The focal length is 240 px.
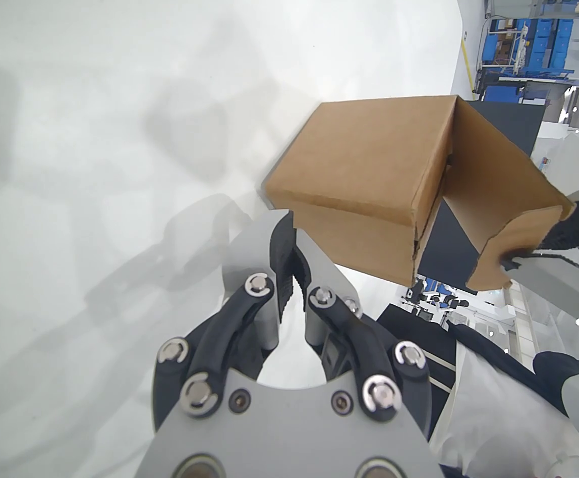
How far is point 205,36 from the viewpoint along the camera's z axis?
9.3cm

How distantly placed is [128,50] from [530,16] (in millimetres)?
7096

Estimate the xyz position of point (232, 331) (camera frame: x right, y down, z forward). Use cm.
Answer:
(-1.6, 2.7, 6.9)

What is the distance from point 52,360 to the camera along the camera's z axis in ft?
0.274

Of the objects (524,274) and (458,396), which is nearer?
(524,274)

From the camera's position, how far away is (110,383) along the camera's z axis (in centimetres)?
10.4

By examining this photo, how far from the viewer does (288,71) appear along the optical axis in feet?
0.436

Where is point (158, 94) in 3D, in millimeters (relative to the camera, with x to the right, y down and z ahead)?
(-50, -55, 87)

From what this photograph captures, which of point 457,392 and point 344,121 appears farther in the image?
point 457,392

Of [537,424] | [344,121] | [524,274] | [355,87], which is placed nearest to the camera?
[524,274]

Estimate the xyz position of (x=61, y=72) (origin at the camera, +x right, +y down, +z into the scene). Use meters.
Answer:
(-0.068, -0.049, 0.065)

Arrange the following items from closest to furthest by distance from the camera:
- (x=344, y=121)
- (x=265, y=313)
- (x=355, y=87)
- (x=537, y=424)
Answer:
1. (x=265, y=313)
2. (x=344, y=121)
3. (x=355, y=87)
4. (x=537, y=424)

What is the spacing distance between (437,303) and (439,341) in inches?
274.02

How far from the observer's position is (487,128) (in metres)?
0.112

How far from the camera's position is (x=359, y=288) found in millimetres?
364

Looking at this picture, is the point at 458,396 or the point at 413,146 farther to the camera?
the point at 458,396

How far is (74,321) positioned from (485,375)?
0.846 m

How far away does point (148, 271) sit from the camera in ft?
0.342

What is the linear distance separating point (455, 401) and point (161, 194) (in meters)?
0.794

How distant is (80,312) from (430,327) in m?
0.854

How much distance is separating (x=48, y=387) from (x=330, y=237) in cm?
14.2

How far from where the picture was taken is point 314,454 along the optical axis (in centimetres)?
5.1

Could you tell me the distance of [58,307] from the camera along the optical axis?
82 millimetres
